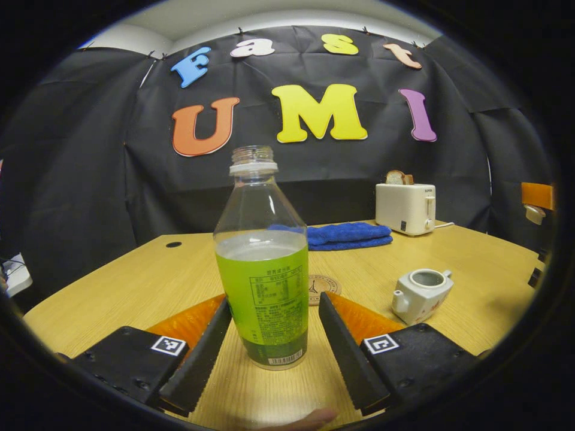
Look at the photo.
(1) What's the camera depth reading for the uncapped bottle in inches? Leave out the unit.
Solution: 4.1
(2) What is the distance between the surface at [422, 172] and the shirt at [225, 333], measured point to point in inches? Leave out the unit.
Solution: no shirt in view
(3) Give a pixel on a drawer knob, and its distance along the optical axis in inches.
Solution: not found
